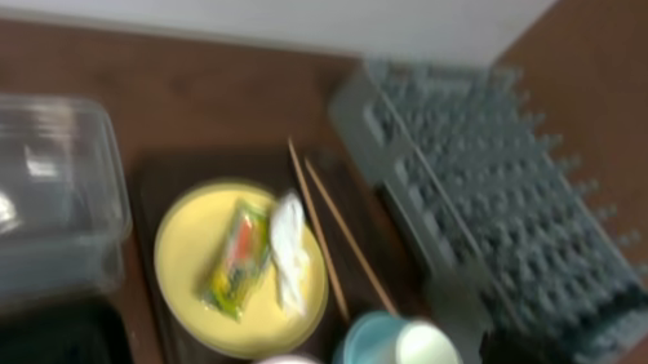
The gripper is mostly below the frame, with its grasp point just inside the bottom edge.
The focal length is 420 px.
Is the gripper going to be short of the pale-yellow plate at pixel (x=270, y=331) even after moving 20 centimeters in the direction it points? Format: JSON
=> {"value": true}
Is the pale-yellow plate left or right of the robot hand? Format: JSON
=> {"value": "left"}
